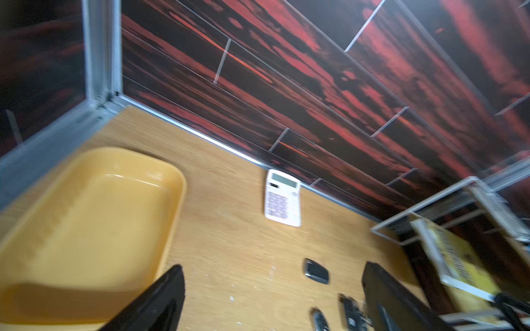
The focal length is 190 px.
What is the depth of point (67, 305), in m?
0.245
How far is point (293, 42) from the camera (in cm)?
39.2
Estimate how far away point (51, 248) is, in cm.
26.4
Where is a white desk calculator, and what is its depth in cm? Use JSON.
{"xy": [282, 185], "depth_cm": 58.5}
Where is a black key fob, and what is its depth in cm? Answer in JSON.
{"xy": [315, 271], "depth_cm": 47.0}
